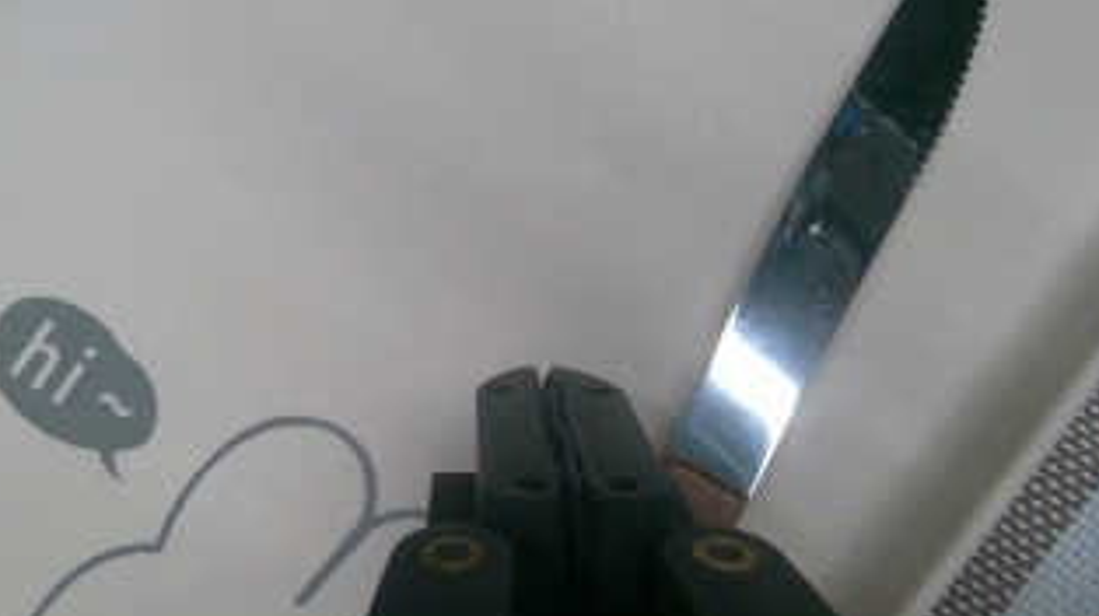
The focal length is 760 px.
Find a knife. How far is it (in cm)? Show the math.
Location: (876, 145)
Edge pixels: (778, 227), (865, 272)
Apparent span = sqrt((865 - 778)**2 + (272 - 227)**2) = 98 px
Real span ~ 1.4 cm
Depth = focal length * real span / apparent span = 760 * 1.4 / 98 = 10.9 cm
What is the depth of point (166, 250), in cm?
12.1
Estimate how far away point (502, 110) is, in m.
0.12
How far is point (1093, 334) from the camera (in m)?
0.10
